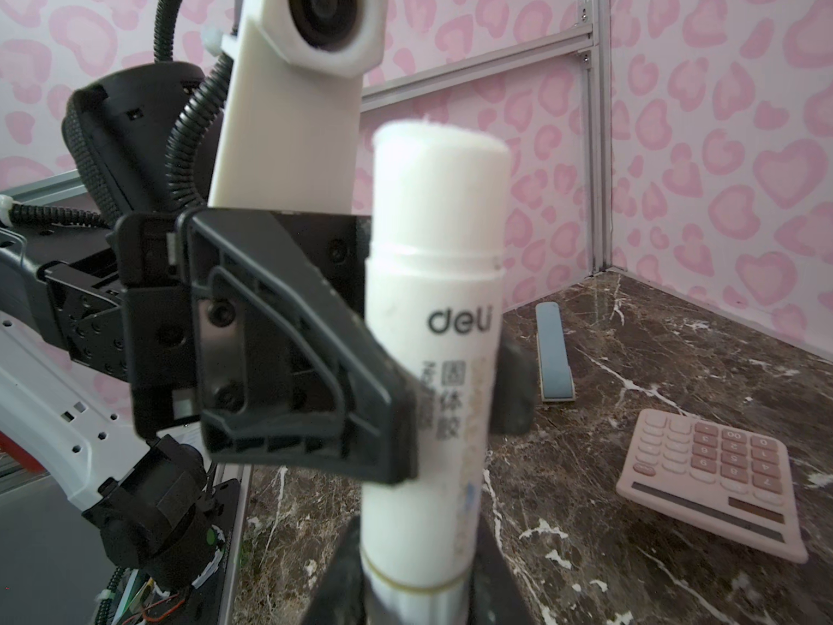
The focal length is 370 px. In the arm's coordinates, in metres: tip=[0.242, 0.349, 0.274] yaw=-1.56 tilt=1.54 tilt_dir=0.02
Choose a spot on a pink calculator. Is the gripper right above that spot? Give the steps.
Pink calculator: pixel (708, 473)
Where the gripper would land: (408, 508)
Error right in the picture ≈ 0.215 m
Error up in the picture ≈ 0.160 m
Picture right, in the arm's axes = (cos(yaw), sin(yaw)) = (cos(-1.56), sin(-1.56)) = (0.011, -1.000)
Picture up, in the arm's axes = (-sin(yaw), cos(yaw)) = (1.000, 0.011)
Move = error right * picture right + error up * picture up = 0.215 * (0.011, -1.000) + 0.160 * (1.000, 0.011) = (0.162, -0.213) m
Goal = tip + move = (0.242, 0.349) + (0.162, -0.213) = (0.404, 0.136) m
Distance to move = sqrt(0.162^2 + (-0.213)^2) = 0.268 m
Lined up (within 0.02 m)? 0.268 >= 0.02, so no
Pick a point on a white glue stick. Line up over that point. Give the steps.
White glue stick: pixel (442, 168)
Where the gripper would land: (408, 508)
Error right in the picture ≈ 0.025 m
Error up in the picture ≈ -0.004 m
Picture right, in the arm's axes = (cos(yaw), sin(yaw)) = (cos(-1.56), sin(-1.56)) = (0.011, -1.000)
Picture up, in the arm's axes = (-sin(yaw), cos(yaw)) = (1.000, 0.011)
Move = error right * picture right + error up * picture up = 0.025 * (0.011, -1.000) + (-0.004) * (1.000, 0.011) = (-0.004, -0.025) m
Goal = tip + move = (0.242, 0.349) + (-0.004, -0.025) = (0.238, 0.324) m
Distance to move = sqrt((-0.004)^2 + (-0.025)^2) = 0.025 m
Already lined up (within 0.02 m)? 0.025 >= 0.02, so no
